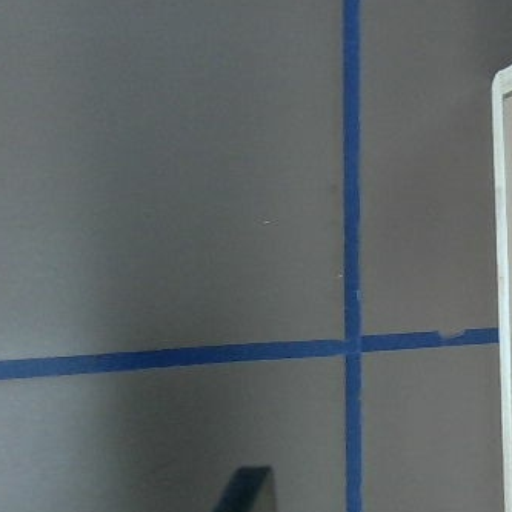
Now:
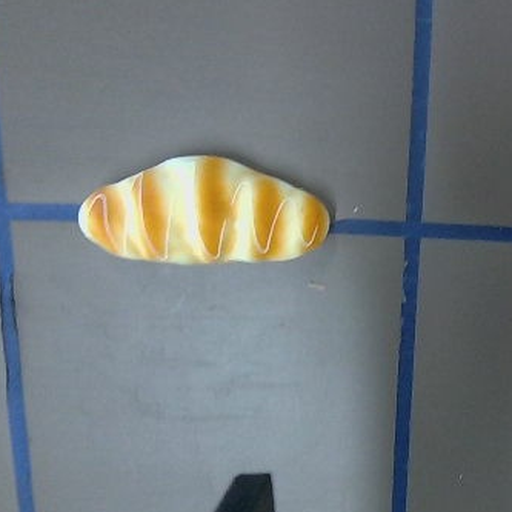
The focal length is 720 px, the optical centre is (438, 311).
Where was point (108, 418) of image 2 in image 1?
out of view
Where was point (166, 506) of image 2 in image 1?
out of view
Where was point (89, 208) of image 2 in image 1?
out of view
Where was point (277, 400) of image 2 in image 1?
out of view
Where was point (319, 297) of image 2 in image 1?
out of view
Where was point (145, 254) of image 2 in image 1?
out of view
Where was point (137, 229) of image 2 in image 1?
out of view
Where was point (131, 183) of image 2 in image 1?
out of view
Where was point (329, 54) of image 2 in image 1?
out of view
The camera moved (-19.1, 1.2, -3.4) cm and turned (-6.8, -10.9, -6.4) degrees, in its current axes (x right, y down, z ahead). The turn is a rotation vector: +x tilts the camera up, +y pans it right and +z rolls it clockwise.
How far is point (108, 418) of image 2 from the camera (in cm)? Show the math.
Match in image 1: out of view, so can't triangulate
Depth ≈ 45.4 cm
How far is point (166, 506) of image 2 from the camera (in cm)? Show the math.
Match in image 1: out of view, so can't triangulate
Depth ≈ 47.4 cm
